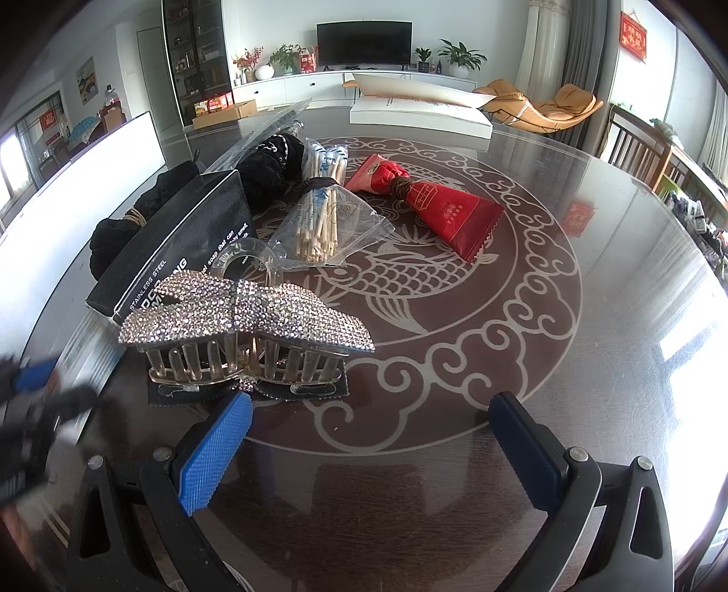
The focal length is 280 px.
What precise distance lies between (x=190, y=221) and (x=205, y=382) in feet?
0.234

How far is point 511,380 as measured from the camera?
108 millimetres

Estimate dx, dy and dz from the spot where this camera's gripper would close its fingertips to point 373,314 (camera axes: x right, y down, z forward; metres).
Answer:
(0.002, -0.035, 0.000)

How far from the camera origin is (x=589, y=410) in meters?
0.096

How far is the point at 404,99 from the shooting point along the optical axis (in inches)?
12.91

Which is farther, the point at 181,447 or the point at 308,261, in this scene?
the point at 308,261

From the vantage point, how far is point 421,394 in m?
0.107

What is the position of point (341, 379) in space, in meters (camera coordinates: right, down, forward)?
(-0.010, 0.027, 0.107)

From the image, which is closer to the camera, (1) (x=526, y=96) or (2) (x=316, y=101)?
(1) (x=526, y=96)

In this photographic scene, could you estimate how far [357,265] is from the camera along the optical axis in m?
0.148

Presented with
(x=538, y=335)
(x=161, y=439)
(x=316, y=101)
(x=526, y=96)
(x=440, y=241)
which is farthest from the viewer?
(x=316, y=101)

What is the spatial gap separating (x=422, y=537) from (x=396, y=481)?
0.96 inches

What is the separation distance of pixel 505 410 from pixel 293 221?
0.132m

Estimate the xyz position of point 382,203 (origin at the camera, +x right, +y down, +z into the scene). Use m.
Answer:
(0.010, -0.076, 0.186)

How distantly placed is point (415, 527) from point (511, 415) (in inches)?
2.04

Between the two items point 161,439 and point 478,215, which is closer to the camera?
point 161,439

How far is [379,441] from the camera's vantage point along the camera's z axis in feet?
0.314

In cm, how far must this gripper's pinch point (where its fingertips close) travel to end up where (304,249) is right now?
7.6

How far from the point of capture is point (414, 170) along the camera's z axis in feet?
0.722

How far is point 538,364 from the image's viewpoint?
0.369ft

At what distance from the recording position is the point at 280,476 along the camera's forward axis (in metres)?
0.087

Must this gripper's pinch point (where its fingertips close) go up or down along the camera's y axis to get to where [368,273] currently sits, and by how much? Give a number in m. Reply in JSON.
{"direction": "up", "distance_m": 0.056}

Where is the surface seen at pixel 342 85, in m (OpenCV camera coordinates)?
(-0.227, -1.998, 1.870)

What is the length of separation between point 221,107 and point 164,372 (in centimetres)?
297.6

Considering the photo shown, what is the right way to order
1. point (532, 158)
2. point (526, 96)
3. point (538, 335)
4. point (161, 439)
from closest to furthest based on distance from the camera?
point (161, 439), point (538, 335), point (532, 158), point (526, 96)

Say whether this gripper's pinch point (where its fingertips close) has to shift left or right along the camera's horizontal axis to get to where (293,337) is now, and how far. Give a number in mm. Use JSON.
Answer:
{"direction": "left", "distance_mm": 23}

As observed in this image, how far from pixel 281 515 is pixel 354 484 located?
0.030m
